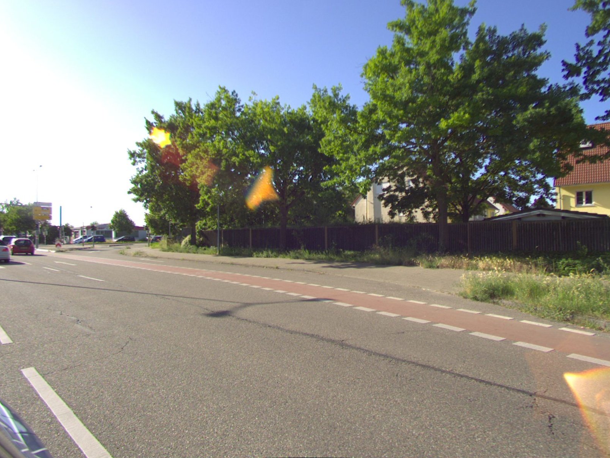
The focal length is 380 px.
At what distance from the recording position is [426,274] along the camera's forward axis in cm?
1452

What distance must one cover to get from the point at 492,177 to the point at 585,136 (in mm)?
8861

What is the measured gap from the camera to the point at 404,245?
2174 cm

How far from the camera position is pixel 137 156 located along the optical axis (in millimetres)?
33322

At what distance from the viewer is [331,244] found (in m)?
25.2

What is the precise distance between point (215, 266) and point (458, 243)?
12843mm

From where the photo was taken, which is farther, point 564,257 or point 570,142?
point 564,257

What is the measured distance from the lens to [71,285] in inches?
474

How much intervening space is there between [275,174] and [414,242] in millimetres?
9133

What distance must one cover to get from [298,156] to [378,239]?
266 inches

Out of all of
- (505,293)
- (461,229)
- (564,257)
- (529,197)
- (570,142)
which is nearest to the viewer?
(505,293)

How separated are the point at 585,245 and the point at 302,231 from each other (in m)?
15.8

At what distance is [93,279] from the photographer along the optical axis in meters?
13.7

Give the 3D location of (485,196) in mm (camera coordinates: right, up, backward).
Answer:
(10681, 1866, -22382)

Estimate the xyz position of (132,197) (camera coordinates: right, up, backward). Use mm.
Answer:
(-14881, 2594, -32917)

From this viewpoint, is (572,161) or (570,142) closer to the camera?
(570,142)

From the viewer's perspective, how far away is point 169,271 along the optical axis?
17397 mm

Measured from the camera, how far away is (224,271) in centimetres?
1773

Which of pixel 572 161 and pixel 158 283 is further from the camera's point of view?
pixel 572 161

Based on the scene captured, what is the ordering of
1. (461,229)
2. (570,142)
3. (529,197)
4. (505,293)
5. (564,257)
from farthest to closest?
(529,197), (461,229), (564,257), (570,142), (505,293)

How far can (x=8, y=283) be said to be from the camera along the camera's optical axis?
12831mm

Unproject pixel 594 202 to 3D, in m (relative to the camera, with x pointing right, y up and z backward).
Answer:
(22.19, 1.97, -28.88)

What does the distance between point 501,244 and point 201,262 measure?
17.5 m
